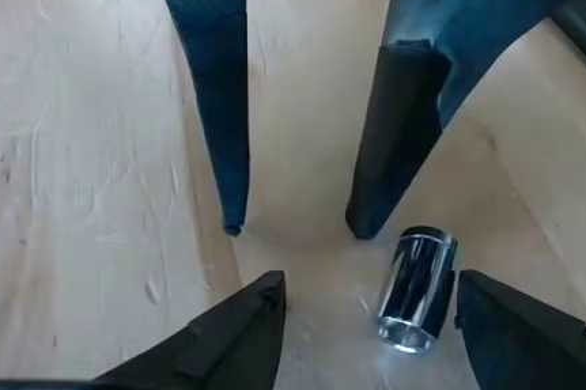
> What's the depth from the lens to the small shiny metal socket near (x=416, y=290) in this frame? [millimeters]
~104 mm
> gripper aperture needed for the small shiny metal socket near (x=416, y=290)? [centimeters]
~1.5 cm
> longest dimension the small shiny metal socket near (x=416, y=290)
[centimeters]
~3.1 cm
